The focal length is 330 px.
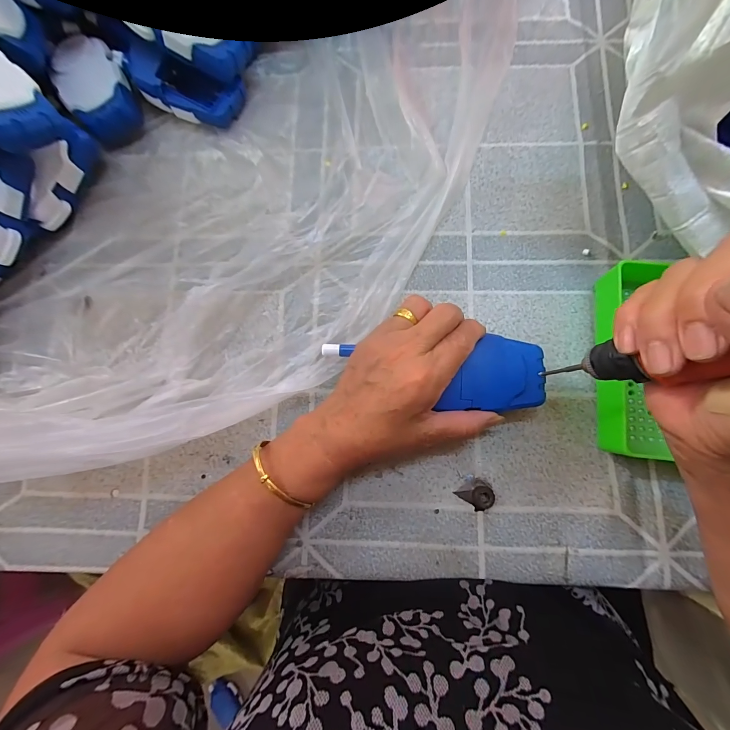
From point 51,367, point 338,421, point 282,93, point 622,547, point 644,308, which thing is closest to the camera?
point 644,308

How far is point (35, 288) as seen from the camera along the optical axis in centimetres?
29.3

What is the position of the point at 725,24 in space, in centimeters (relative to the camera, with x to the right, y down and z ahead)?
(17.7, -16.7, 16.1)

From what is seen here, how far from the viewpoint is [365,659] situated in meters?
0.182

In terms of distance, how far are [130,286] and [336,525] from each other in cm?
26.9

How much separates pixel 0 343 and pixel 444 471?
395 mm

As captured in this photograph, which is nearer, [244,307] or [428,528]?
[428,528]

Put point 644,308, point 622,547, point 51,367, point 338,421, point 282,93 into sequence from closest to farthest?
point 644,308, point 338,421, point 622,547, point 51,367, point 282,93

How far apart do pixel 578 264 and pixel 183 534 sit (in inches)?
14.60

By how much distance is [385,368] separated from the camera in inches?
8.34

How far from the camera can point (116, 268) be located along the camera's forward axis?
29.3 cm

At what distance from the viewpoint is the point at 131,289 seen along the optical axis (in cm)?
28.7

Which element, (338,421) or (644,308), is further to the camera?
(338,421)

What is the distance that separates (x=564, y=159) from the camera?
29.9 centimetres

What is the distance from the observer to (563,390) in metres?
0.270

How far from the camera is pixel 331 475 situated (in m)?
0.218

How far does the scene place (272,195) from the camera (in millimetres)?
300

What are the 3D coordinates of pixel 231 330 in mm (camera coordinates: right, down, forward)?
(-116, -30, 286)

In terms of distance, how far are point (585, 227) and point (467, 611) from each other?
12.75 inches

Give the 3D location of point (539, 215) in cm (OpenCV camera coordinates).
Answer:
(15.7, -13.4, 29.4)

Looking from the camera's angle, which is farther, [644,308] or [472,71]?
[472,71]

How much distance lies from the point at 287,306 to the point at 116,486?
0.204 metres

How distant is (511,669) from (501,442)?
138 mm
